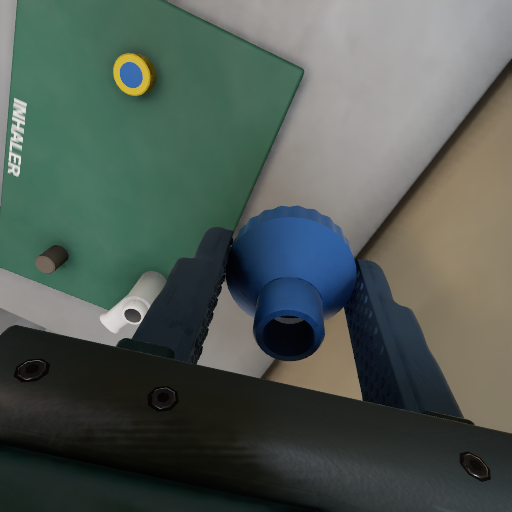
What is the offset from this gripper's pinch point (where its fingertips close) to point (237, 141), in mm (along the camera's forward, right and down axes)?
(156, -29, -100)

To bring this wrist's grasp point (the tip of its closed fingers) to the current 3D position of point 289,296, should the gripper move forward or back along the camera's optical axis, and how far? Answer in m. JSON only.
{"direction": "back", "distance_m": 0.041}

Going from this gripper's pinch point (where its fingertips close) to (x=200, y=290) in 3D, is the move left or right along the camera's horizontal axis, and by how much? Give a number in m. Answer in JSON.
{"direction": "left", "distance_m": 0.030}

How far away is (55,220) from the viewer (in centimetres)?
36.1

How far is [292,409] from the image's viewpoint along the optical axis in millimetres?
61

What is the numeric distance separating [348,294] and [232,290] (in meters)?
0.04

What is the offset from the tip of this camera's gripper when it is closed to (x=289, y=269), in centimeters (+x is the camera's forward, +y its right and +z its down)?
(-3.1, -0.3, 0.1)

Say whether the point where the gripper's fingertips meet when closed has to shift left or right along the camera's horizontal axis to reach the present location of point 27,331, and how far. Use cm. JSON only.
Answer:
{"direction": "left", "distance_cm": 5.3}

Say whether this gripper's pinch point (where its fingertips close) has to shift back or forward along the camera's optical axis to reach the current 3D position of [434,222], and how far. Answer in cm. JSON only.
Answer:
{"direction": "forward", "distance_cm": 11.6}

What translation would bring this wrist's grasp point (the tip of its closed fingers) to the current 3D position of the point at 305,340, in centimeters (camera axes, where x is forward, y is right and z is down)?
(-3.4, 0.2, 2.3)

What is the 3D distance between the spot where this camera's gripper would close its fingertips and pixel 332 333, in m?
0.20

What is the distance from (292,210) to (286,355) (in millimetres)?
53

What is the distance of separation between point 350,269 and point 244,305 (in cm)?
4.1

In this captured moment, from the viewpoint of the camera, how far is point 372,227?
34.0cm

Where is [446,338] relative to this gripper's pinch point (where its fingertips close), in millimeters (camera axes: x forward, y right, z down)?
(50, 91, 42)

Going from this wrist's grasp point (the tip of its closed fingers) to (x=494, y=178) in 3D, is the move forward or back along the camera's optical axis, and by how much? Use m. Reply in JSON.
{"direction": "forward", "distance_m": 0.078}

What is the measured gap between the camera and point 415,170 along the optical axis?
312mm

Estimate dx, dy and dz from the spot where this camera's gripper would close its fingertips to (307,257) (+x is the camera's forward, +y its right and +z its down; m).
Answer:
(-0.029, 0.003, -0.003)

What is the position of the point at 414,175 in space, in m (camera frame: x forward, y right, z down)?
(0.314, 0.135, -0.069)

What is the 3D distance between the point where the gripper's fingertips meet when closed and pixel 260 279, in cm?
3.1
